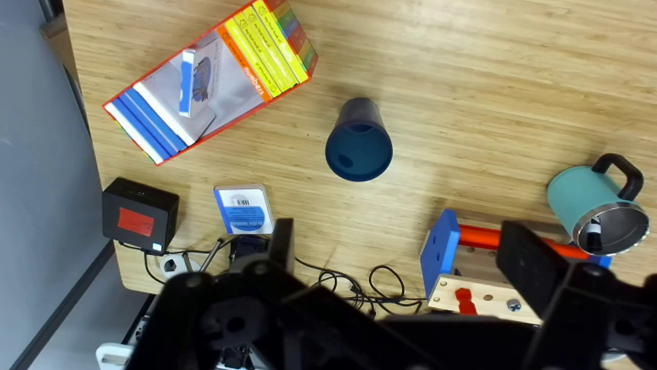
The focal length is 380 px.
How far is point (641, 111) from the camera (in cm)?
54.1
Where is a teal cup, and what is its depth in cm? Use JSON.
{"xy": [598, 212], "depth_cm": 51.2}
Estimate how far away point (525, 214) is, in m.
0.654
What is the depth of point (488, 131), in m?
0.577
